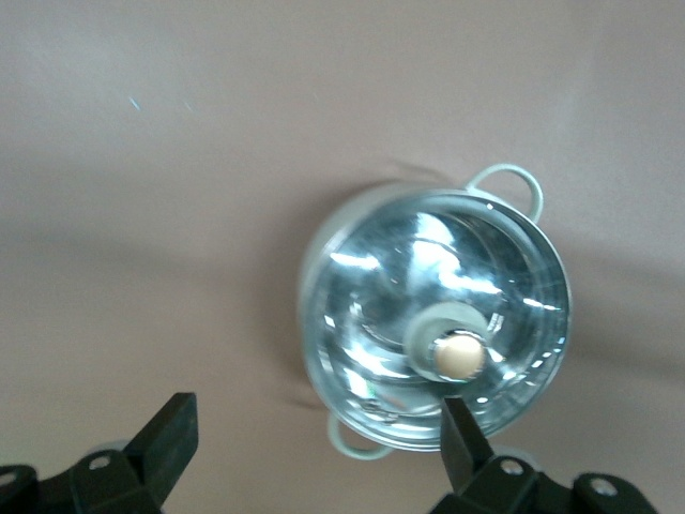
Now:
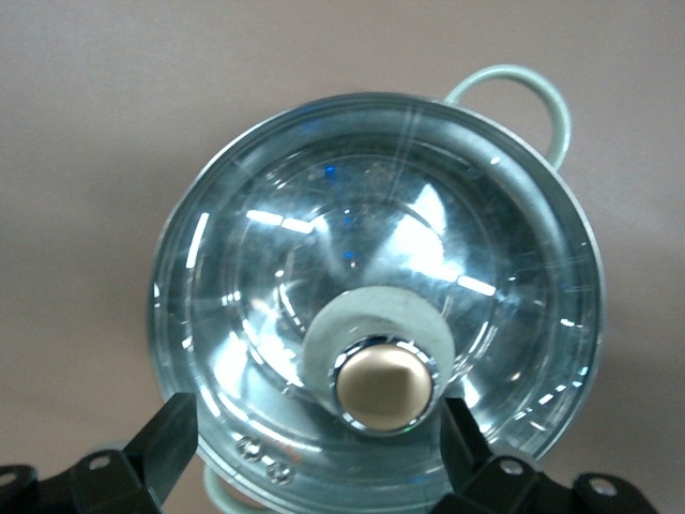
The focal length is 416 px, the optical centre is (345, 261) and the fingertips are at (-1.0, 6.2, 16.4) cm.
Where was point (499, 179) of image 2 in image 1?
[501, 228]
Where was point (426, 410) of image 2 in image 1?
[484, 367]
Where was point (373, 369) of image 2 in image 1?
[454, 348]
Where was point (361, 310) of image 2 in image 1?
[437, 316]
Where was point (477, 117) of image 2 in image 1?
[488, 198]
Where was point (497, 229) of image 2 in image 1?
[500, 254]
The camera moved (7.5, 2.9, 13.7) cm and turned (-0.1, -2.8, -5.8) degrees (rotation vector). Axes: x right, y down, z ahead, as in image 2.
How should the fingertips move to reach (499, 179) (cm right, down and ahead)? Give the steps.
Same point in image 1: (501, 228)
Lens distortion: small
With the camera's turn undone = (501, 228) rotated by (0.1, 2.8, 5.8) degrees = (527, 244)
Parallax in y = 244 - 179 = 65 px
Pixels from centre = 244 - 261 = -17 px
Depth = (focal length × move down - pixels from centre × move ahead) / parallax = (416 × 2.9 - (-17) × 13.7) / 65 = (1206.4 - (-232.9)) / 65 = 1439.3 / 65 = 22.1 cm
Right of the camera = (x - centre x) × depth / focal length = (499 - 345) × 22.1 / 416 = 8.2 cm
Down from the camera = (y - centre y) × depth / focal length = (179 - 261) × 22.1 / 416 = -4.4 cm
Offset = (right, down, depth) - fingertips = (8.2, -4.4, 22.1) - (-1.0, 6.2, 16.4) = (9.2, -10.6, 5.7) cm
If I closed now, would that point be between the fingertips? no
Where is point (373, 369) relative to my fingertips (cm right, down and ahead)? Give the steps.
Same point in image 1: (454, 348)
Lens distortion: small
With the camera's turn undone = (454, 348) rotated by (0.1, 2.8, 5.8) degrees = (466, 360)
Parallax in x = 466 - 373 = 93 px
Pixels from centre = 466 - 345 = 121 px
Depth = (focal length × move right - pixels from centre × move ahead) / parallax = (416 × 7.5 - 121 × 13.7) / 93 = (3120 - 1657.7) / 93 = 1462.3 / 93 = 15.7 cm
Right of the camera = (x - centre x) × depth / focal length = (373 - 345) × 15.7 / 416 = 1.1 cm
Down from the camera = (y - centre y) × depth / focal length = (369 - 261) × 15.7 / 416 = 4.1 cm
Offset = (right, down, depth) - fingertips = (1.1, 4.1, 15.7) - (-1.0, 6.2, 16.4) = (2.1, -2.1, -0.7) cm
If I closed now, would that point be between the fingertips? no
